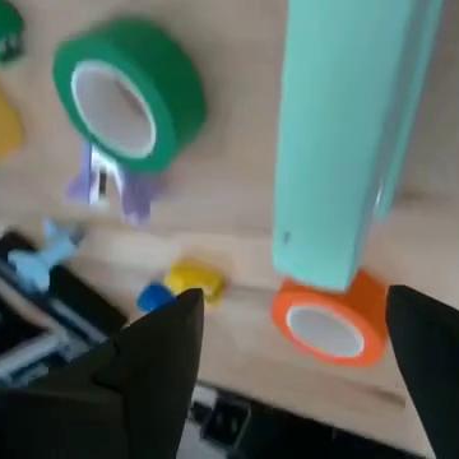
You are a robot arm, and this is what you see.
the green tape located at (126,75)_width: 6 centimeters
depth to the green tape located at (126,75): 16 centimeters
